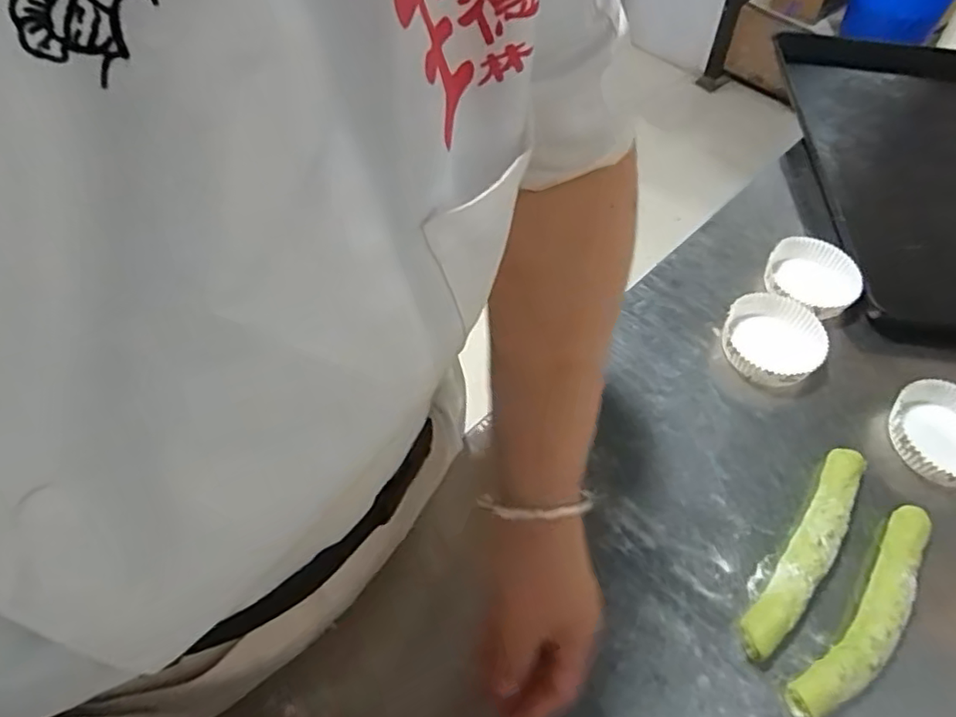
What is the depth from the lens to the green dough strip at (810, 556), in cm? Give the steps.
Edges: (860, 453), (751, 660)
True size across the line of sight ≈ 18.4 cm
Size in the image = √((860 - 751)² + (660 - 453)²) = 234 px
Focal length ≈ 620 px
Depth = focal length × true size / size in the image = 620 × 18.4 / 234 = 48.8 cm
